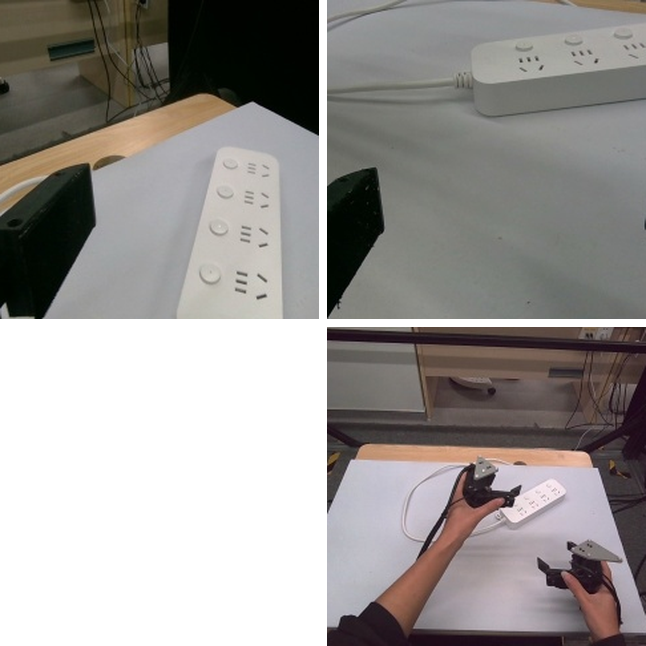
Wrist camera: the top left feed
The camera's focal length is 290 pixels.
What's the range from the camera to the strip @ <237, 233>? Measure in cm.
22.6
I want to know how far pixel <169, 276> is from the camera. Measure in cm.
23.1
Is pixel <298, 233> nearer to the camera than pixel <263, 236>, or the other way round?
pixel <263, 236>
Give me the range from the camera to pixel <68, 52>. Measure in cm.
129.0
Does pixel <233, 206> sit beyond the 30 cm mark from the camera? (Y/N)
N
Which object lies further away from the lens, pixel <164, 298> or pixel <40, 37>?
pixel <40, 37>
